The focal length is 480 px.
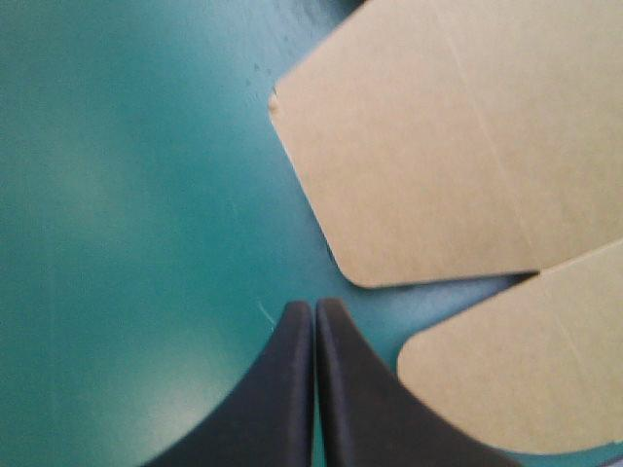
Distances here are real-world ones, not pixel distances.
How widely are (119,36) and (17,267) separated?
0.601 ft

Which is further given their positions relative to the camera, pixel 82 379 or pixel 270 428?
pixel 82 379

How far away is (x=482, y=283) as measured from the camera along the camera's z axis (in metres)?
0.295

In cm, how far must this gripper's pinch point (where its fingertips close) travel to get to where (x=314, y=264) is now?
19.1

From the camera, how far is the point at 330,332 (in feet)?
0.321

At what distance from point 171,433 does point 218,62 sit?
0.251 m

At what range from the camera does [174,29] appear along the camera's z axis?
361mm

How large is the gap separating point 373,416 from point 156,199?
0.293 meters

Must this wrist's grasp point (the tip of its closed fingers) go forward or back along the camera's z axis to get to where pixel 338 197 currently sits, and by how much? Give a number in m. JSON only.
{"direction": "forward", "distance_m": 0.193}

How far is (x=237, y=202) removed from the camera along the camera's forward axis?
32.8 centimetres

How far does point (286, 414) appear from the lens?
70 millimetres

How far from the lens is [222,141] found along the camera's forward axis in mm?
340

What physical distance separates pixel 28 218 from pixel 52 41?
0.450ft

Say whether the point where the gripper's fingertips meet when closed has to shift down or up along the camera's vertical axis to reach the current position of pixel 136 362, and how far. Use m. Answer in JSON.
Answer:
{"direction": "down", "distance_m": 0.066}

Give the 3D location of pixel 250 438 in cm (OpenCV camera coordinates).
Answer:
(-0.8, 3.1, 6.5)

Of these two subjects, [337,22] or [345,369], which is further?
[337,22]

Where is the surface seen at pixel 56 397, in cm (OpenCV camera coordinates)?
(-16.0, 12.0, 31.0)

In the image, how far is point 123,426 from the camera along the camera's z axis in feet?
0.988

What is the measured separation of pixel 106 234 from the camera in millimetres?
334

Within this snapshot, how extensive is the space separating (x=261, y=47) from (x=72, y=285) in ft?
0.693

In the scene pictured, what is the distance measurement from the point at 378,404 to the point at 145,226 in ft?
0.942

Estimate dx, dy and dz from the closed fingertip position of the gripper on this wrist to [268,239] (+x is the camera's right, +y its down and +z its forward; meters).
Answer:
(-0.028, -0.011, 0.199)

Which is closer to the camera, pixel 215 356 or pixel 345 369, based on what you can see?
pixel 345 369

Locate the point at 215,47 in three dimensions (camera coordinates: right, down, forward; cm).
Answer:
(-6.7, -11.8, 35.2)

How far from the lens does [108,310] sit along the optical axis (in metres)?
0.320
